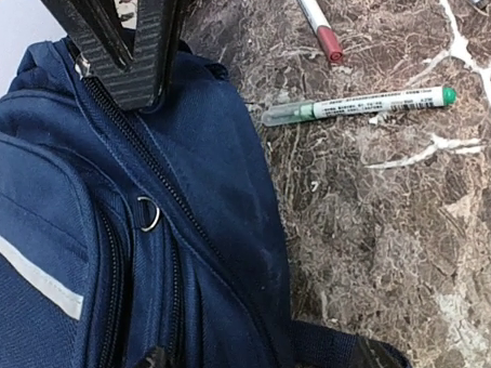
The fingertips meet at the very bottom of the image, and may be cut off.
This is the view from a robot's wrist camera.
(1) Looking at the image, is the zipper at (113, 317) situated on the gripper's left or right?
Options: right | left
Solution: left
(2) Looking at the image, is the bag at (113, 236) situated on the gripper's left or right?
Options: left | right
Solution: left
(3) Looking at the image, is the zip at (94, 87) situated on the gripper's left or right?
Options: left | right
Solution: left
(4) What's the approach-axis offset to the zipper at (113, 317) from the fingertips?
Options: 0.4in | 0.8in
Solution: 0.8in
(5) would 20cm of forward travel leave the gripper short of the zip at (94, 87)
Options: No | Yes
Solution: No
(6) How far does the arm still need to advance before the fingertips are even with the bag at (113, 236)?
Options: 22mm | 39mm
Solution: 39mm
